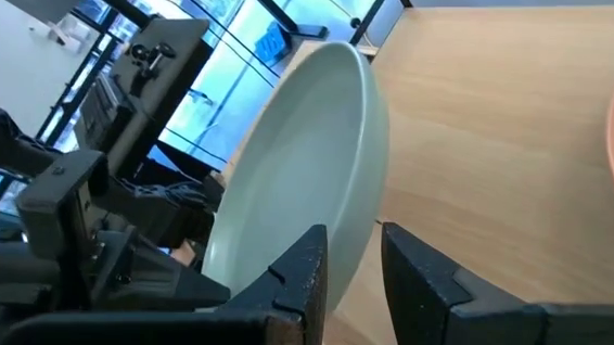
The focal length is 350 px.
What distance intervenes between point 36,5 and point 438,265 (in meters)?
1.20

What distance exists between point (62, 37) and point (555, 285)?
115.98 inches

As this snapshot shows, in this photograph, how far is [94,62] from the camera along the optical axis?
2.47m

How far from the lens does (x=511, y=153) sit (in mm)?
222

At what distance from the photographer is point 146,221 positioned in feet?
1.70

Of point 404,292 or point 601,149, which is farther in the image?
point 601,149

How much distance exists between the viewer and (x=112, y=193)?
0.50 m

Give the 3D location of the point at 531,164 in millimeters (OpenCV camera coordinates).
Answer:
(139, -5, 212)

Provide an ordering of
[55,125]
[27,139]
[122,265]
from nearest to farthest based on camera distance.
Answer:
[122,265], [27,139], [55,125]

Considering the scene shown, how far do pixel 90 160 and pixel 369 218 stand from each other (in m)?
0.16

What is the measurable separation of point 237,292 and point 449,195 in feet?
0.52

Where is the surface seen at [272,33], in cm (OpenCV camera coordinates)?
(-26.0, -107.4, 273.8)

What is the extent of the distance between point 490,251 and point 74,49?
2908 mm

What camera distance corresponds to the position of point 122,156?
2.600ft

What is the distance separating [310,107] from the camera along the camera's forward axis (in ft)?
0.76

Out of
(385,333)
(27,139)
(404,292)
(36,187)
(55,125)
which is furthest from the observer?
(55,125)

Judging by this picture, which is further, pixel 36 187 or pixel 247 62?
pixel 247 62

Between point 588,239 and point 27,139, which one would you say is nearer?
point 588,239

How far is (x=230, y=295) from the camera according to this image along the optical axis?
0.779 ft

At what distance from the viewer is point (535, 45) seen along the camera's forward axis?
243 mm

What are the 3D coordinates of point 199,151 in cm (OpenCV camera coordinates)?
(-90.7, -17.7, 300.7)

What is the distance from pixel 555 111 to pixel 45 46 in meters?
2.91

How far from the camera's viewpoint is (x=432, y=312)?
0.216 feet
